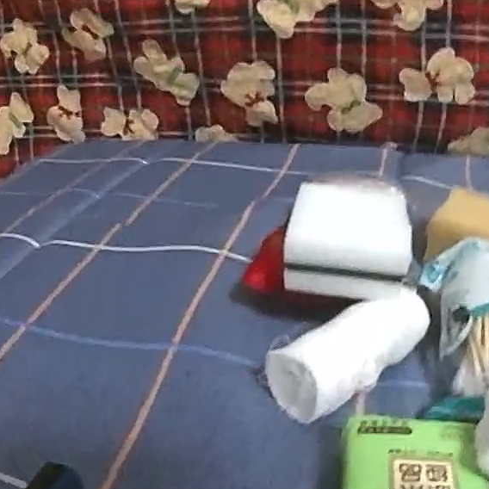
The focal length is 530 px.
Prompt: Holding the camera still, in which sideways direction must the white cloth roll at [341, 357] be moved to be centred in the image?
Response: Left.

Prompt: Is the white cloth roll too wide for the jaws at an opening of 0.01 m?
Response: Yes.

